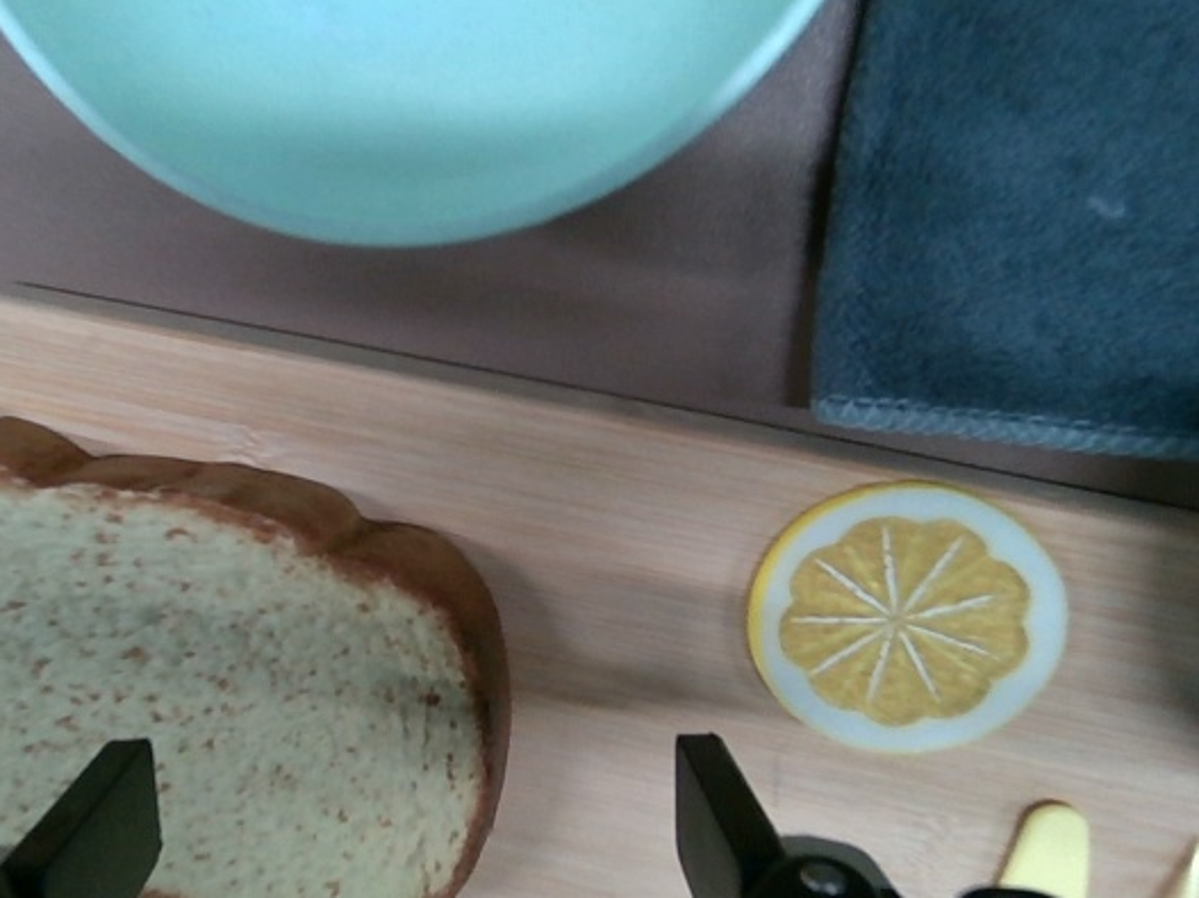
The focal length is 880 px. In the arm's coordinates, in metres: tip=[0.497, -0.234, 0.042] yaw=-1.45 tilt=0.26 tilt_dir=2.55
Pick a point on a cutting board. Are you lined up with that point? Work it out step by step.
Cutting board: at (615, 521)
Going straight down, the gripper lands at: (432, 707)
Error right in the image ~ 0.034 m
Error up in the image ~ 0.034 m
Image right, in the arm's axes = (cos(yaw), sin(yaw)) = (cos(-1.45), sin(-1.45)) = (0.121, -0.993)
Image up, in the arm's axes = (-sin(yaw), cos(yaw)) = (0.993, 0.121)
Move = error right * image right + error up * image up = 0.034 * (0.121, -0.993) + 0.034 * (0.993, 0.121) = (0.038, -0.030) m
Goal = tip + move = (0.497, -0.234) + (0.038, -0.030) = (0.535, -0.264) m
Distance to move = sqrt(0.038**2 + (-0.030)**2) = 0.048 m
Lined up (within 0.02 m)? 0.048 >= 0.02, so no
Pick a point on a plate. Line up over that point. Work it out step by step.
Plate: at (342, 60)
Going straight down, the gripper lands at: (432, 707)
Error right in the image ~ -0.015 m
Error up in the image ~ 0.121 m
Image right, in the arm's axes = (cos(yaw), sin(yaw)) = (cos(-1.45), sin(-1.45)) = (0.121, -0.993)
Image up, in the arm's axes = (-sin(yaw), cos(yaw)) = (0.993, 0.121)
Move = error right * image right + error up * image up = -0.015 * (0.121, -0.993) + 0.121 * (0.993, 0.121) = (0.118, 0.030) m
Goal = tip + move = (0.497, -0.234) + (0.118, 0.030) = (0.615, -0.204) m
Distance to move = sqrt(0.118**2 + 0.030**2) = 0.122 m
Lined up before the move (within 0.02 m)? 0.122 >= 0.02, so no
